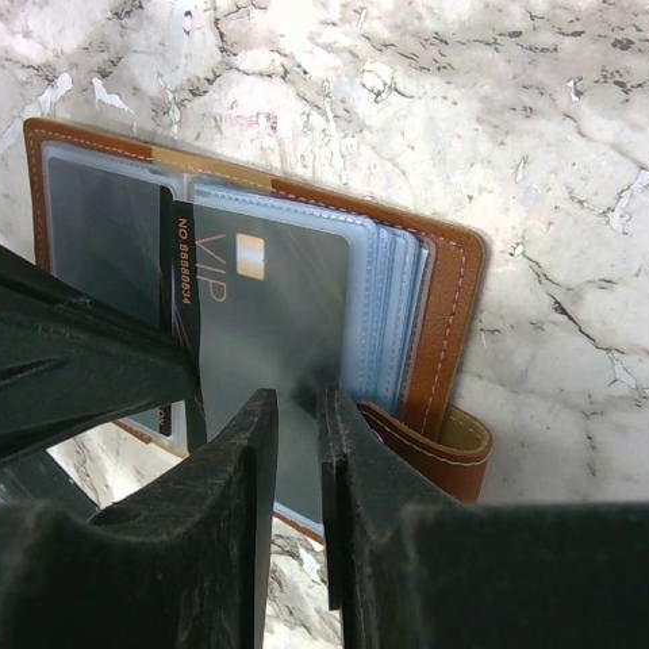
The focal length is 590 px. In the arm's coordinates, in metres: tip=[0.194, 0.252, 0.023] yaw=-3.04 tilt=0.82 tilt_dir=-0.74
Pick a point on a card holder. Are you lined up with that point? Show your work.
Card holder: pixel (436, 436)
Going straight down, the gripper lands at: (315, 392)
Offset right in the image ≈ 0.033 m
Offset up in the image ≈ -0.004 m
Image right, in the arm's axes = (cos(yaw), sin(yaw)) = (cos(-3.04), sin(-3.04)) = (-0.995, -0.101)
Image up, in the arm's axes = (-sin(yaw), cos(yaw)) = (0.101, -0.995)
Move = offset right × image right + offset up × image up = 0.033 × (-0.995, -0.101) + (-0.004) × (0.101, -0.995) = (-0.033, 0.001) m
New position = tip + move = (0.194, 0.252) + (-0.033, 0.001) = (0.161, 0.253) m
Length of the move = √((-0.033)² + 0.001²) = 0.033 m
Lined up (within 0.02 m)? 0.033 ≥ 0.02, so no
